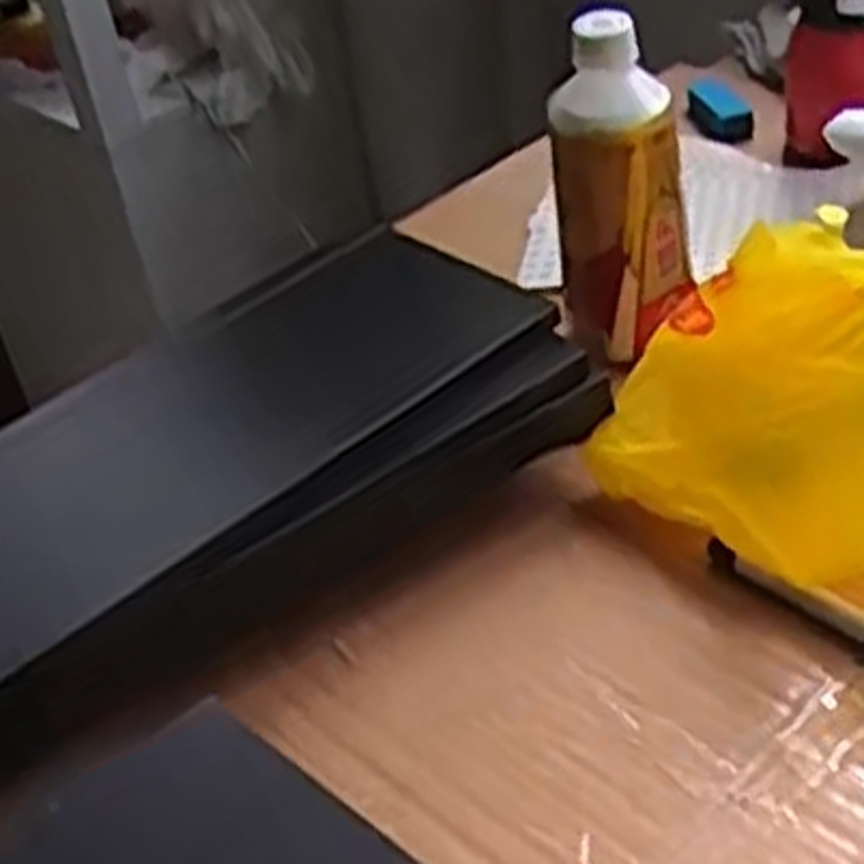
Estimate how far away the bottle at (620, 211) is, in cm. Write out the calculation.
Edges: (594, 6), (632, 364)
Real span ≈ 18.8 cm
Span in pixels = √((632 − 594)² + (364 − 6)²) = 360 px
Focal length ≈ 1500 px
Distance from the camera = focal length × real span / span in pixels = 1500 × 18.8 / 360 = 78.3 cm
